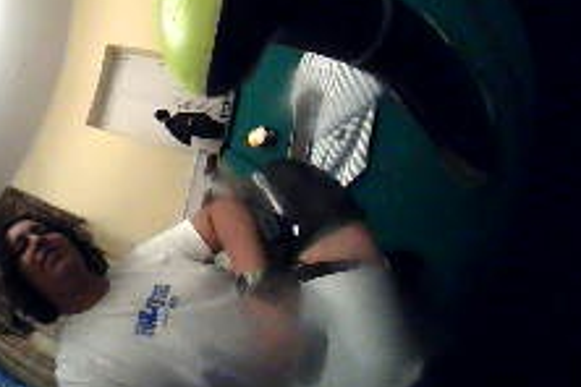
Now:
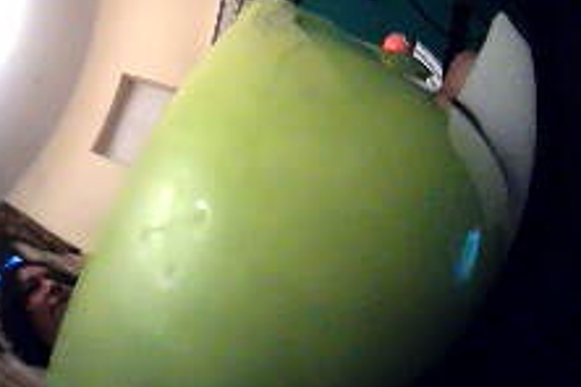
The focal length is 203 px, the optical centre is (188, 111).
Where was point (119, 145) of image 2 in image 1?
[114, 115]
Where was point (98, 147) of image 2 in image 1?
[93, 121]
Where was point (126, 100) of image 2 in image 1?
[113, 73]
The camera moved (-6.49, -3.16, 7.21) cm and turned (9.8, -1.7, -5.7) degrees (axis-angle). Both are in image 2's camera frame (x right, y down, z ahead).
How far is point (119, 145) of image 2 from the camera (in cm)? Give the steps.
Match in image 1: (114, 115)
Lens distortion: small
With the camera's turn undone = (114, 115) rotated by (-9.8, 1.7, 5.7) degrees = (118, 143)
Disparity in y = 143 − 145 = -2 px, too small to triangulate
Depth ≈ 340.2 cm
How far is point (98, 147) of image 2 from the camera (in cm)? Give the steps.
Match in image 1: (93, 121)
Lens distortion: small
With the camera's turn undone = (93, 121) rotated by (-9.8, 1.7, 5.7) degrees = (96, 147)
Disparity in x = 96 − 98 = -2 px, too small to triangulate
Depth ≈ 327.6 cm
